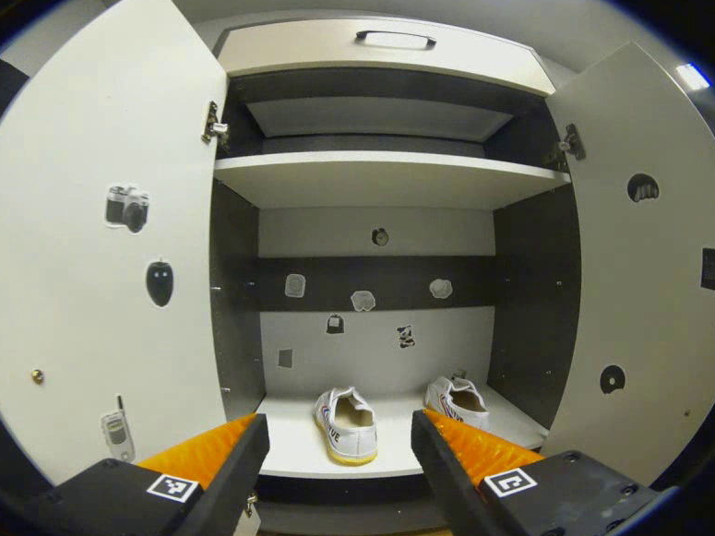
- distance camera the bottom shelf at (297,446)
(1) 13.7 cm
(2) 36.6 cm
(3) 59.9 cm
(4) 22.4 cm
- (2) 36.6 cm
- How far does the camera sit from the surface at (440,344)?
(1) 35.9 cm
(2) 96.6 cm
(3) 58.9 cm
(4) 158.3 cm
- (3) 58.9 cm
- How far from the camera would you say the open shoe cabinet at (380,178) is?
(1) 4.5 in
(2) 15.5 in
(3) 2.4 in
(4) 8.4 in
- (2) 15.5 in
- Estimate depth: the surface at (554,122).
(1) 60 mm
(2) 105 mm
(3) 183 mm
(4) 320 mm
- (4) 320 mm
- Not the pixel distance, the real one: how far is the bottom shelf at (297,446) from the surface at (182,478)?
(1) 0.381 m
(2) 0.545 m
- (1) 0.381 m
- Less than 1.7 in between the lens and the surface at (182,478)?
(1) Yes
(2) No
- (2) No
